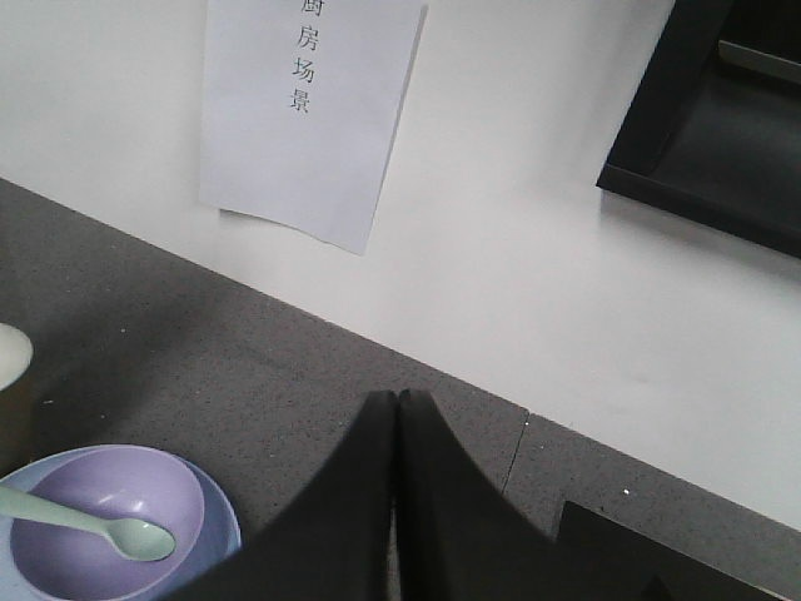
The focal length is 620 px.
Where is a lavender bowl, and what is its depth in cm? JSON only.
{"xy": [115, 481], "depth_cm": 52.4}
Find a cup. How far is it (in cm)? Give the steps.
Pixel: (15, 344)
Edge pixels: (16, 329), (16, 466)
Apparent size = 466 - 329 = 137 px
True size: about 11.3 cm
Depth = focal length * true size / apparent size = 620 * 11.3 / 137 = 51.1 cm
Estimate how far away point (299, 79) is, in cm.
62.6
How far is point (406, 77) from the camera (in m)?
0.59
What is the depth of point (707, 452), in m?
0.65
